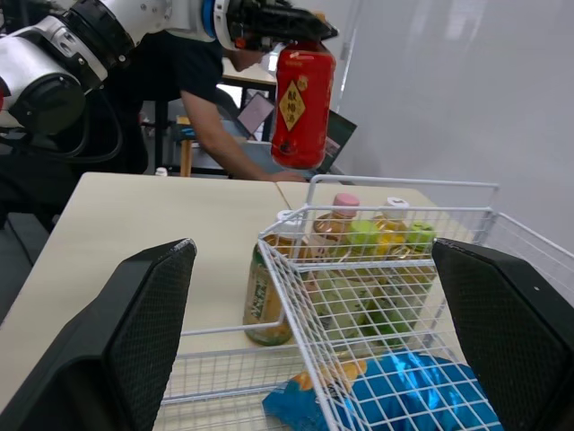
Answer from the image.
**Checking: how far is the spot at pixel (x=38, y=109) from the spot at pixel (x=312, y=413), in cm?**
31.1 centimeters

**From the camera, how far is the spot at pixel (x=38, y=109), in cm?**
27.7 centimeters

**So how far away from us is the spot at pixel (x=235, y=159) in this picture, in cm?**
91.7 centimeters

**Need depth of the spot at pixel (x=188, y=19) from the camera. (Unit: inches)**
13.5 inches

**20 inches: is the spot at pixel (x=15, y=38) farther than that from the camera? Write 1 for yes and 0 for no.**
0

